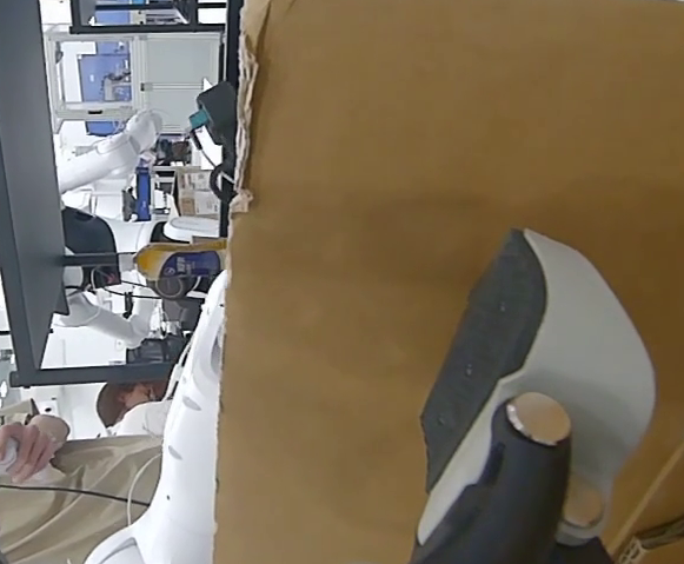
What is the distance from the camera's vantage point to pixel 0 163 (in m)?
0.57

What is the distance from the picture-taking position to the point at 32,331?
0.69m

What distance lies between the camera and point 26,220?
26.10 inches

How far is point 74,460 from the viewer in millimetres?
965

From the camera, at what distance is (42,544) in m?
0.83
